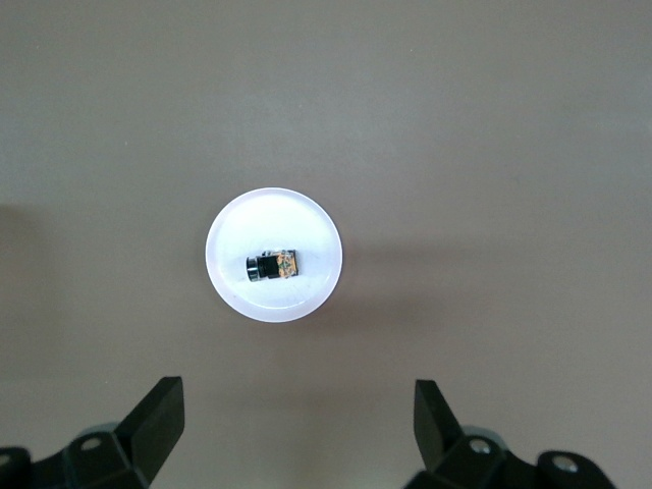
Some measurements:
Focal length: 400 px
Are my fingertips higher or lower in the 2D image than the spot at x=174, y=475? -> higher
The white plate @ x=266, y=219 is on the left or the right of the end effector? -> left
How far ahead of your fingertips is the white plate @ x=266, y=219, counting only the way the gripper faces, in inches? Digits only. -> 15
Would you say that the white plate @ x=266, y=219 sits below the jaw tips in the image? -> no
